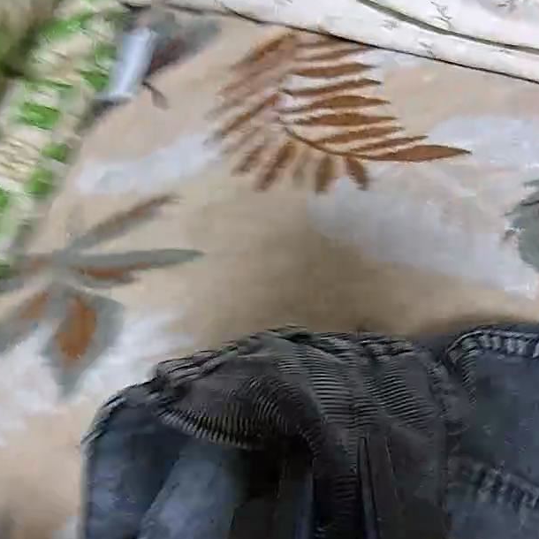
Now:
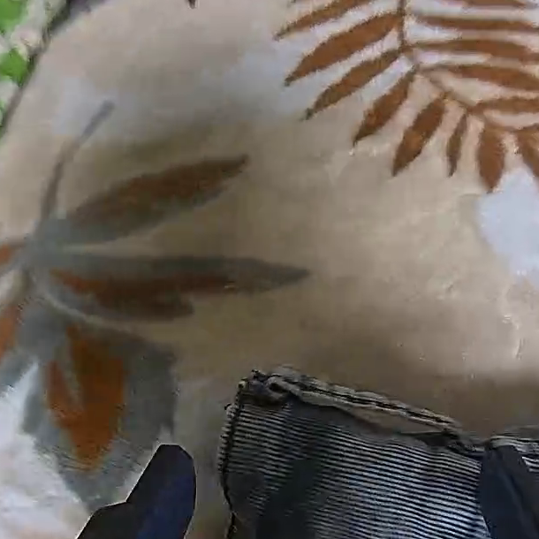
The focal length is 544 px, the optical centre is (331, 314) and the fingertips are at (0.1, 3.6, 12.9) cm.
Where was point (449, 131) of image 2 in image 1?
[297, 160]
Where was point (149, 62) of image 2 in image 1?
[134, 143]
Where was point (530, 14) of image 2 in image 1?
[368, 73]
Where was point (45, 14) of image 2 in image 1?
[73, 118]
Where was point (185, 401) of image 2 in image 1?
[125, 330]
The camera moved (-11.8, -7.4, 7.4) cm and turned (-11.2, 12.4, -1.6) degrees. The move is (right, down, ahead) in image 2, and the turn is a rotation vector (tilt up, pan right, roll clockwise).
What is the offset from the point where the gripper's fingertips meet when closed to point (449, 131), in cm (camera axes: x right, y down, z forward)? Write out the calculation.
Match in image 1: (297, 160)
Lens distortion: significant, but it mostly cancels in the depth
Corrected for the turn = (297, 160) rotated by (11.2, -12.4, 1.6) degrees = (173, 25)
Parallax in x = 173 - 449 = -276 px
Pixels from centre = 173 - 331 = -158 px
Depth = (focal length · move right - pixels from centre · move ahead) / parallax = (544 · (-11.8) - (-158) · 7.4) / (-276) = (-6419.2 - (-1169.2)) / (-276) = -5250 / (-276) = 19.0 cm
Right of the camera ≈ 4.4 cm
Down from the camera ≈ -6.8 cm
Offset = (right, down, depth) - fingertips = (4.4, -6.8, 19.0) - (0.1, 3.6, 12.9) = (4.3, -10.4, 6.1) cm
Would closing now pinch that exact spot? no
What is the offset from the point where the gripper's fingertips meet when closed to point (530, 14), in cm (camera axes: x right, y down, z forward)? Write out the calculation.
Match in image 1: (368, 73)
Lens distortion: too large to triangulate
Estimated depth ≈ 19.3 cm
Right of the camera ≈ 8.4 cm
Down from the camera ≈ -12.7 cm
Offset = (right, down, depth) - fingertips = (8.4, -12.7, 19.3) - (0.1, 3.6, 12.9) = (8.3, -16.3, 6.4) cm
Would closing now pinch that exact spot? no
